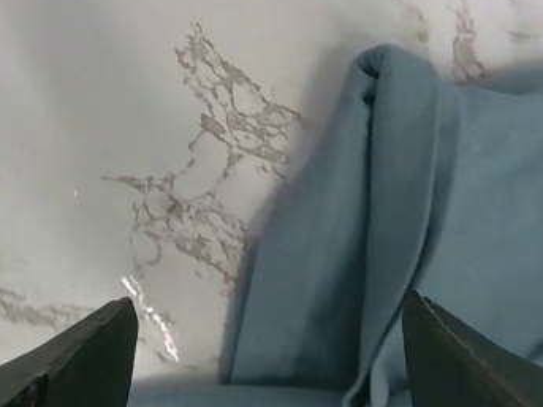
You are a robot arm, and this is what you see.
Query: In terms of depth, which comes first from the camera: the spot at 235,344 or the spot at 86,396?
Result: spot at 86,396
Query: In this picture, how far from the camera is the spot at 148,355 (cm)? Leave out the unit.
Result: 21.9
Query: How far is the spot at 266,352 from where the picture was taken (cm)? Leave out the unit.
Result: 22.4
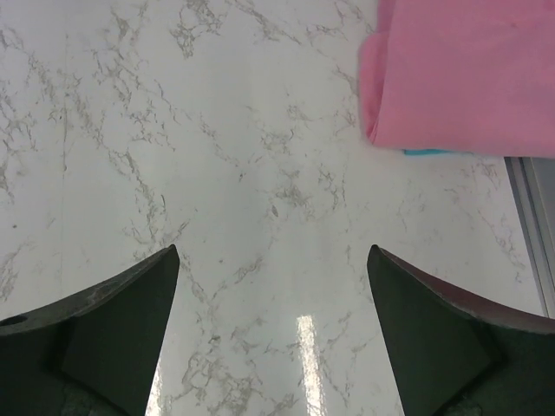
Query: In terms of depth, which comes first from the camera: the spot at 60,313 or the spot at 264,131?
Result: spot at 60,313
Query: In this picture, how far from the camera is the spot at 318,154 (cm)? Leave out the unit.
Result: 39.6
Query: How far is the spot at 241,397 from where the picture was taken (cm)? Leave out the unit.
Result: 34.1
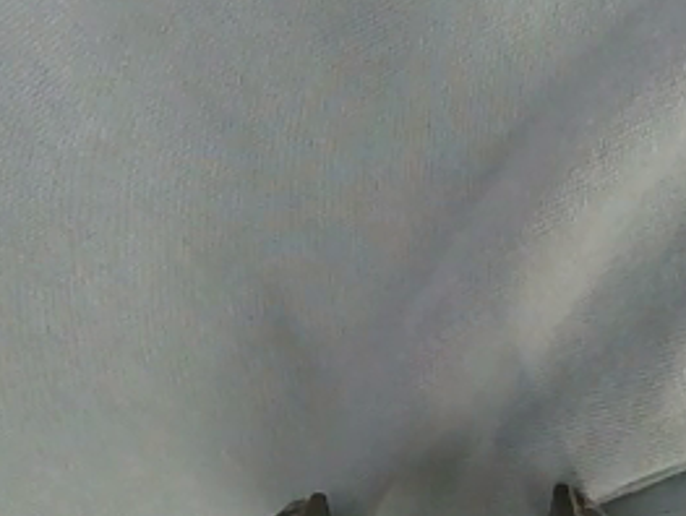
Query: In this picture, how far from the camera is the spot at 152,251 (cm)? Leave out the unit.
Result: 15.3
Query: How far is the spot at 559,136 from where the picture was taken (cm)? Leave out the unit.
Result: 13.4
